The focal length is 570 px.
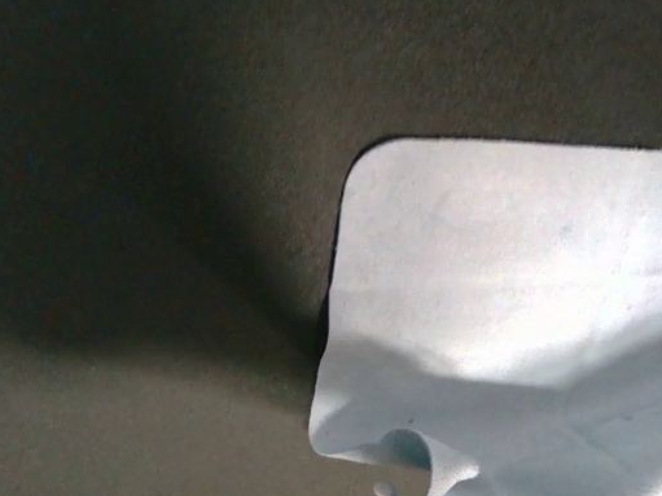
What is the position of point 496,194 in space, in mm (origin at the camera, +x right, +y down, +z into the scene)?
(30, -10, 101)

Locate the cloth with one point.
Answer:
(552, 297)

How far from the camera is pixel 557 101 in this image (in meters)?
0.10

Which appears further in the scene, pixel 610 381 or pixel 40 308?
pixel 610 381

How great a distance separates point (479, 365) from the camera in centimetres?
12.2

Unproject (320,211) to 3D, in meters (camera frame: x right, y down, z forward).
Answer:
(-0.002, -0.006, 0.096)

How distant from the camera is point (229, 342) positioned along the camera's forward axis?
10.5cm

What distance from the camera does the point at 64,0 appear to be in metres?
0.07

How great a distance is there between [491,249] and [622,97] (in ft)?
0.12

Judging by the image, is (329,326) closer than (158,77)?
No

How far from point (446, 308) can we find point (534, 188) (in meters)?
0.03

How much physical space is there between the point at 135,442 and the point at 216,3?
0.264 feet

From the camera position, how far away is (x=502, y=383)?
4.95 inches

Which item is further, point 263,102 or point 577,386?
point 577,386

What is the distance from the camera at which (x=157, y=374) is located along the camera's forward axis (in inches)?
4.11

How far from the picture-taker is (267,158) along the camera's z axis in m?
0.09

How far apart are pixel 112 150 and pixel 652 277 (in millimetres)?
118

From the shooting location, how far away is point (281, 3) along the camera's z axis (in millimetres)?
78
